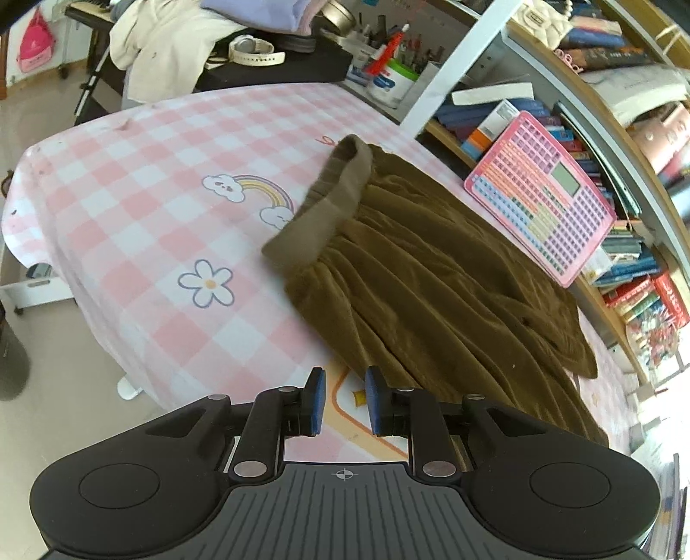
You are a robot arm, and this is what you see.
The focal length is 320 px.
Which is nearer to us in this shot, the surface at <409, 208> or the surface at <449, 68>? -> The surface at <409, 208>
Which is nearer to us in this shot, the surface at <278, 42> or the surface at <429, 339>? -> The surface at <429, 339>
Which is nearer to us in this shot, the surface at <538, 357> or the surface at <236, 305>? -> The surface at <236, 305>
